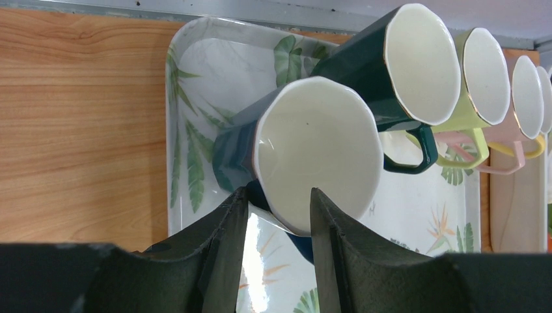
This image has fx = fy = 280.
> What is the position of the handle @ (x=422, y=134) expressed in the camera frame? Axes: x right, y down, z forward. Answer in cm.
(10.4, -1.8, 20.5)
> Suppose the fingertips of the gripper sit at the origin. Along the camera axes, x right, y down, z forward, where is the mug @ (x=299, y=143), in cm?
(1.3, -2.7, 2.9)
